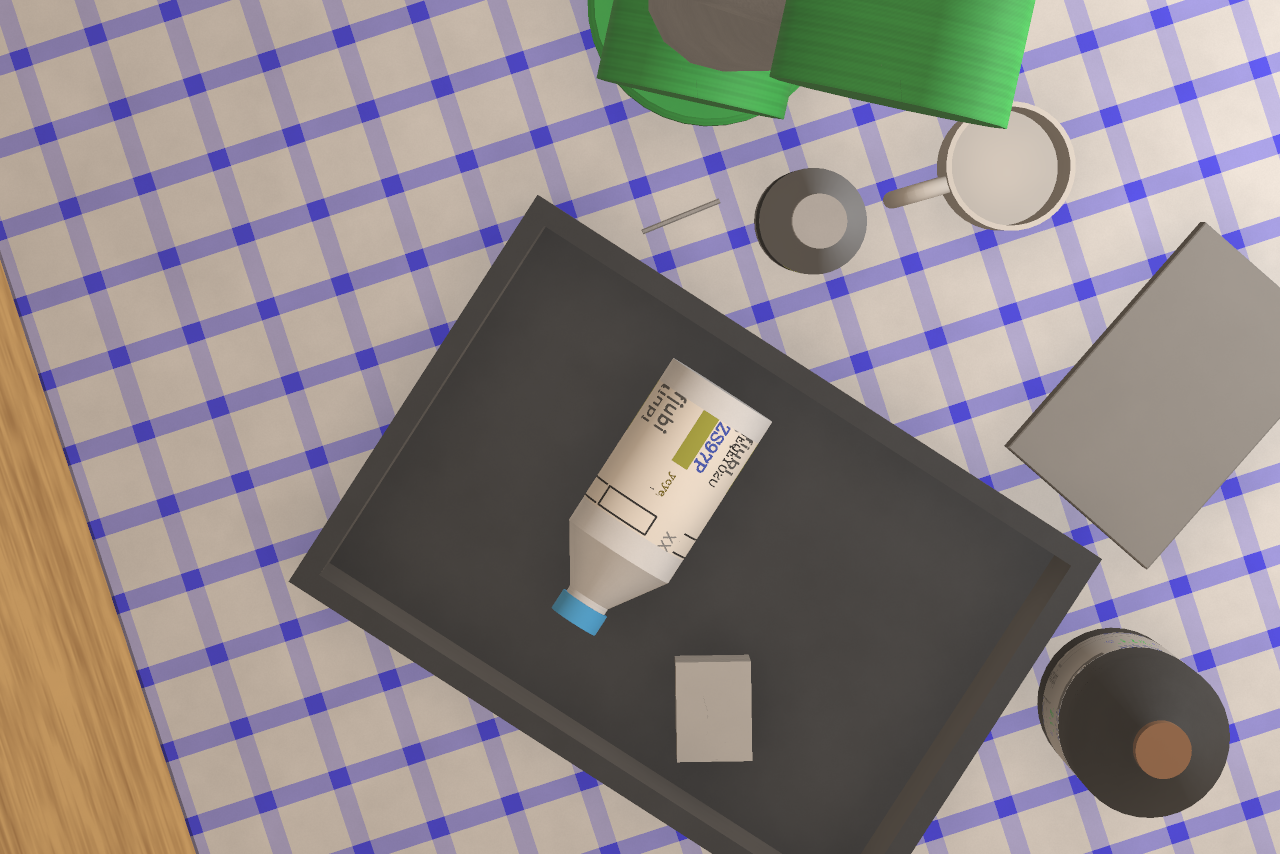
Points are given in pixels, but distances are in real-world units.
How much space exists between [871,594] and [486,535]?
0.228m

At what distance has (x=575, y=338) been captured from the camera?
3.332 m

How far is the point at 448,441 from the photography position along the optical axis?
10.936ft

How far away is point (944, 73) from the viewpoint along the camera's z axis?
98.22 inches

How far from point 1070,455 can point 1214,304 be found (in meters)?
0.121

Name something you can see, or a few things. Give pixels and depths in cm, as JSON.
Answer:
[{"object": "block", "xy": [713, 708], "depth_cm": 328.8}]

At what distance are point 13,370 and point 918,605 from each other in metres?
1.053

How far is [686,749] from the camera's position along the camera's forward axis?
3.288m

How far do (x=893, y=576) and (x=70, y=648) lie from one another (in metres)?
1.020

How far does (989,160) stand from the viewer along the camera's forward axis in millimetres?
3328

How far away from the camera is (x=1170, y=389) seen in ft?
10.845

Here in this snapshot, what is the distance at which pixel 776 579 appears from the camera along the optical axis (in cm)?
333.7

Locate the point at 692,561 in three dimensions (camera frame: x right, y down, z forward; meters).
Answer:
(0.031, 0.079, 3.337)

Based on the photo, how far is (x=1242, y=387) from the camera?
3306mm

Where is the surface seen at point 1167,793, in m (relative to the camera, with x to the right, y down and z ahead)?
(0.286, 0.199, 3.084)
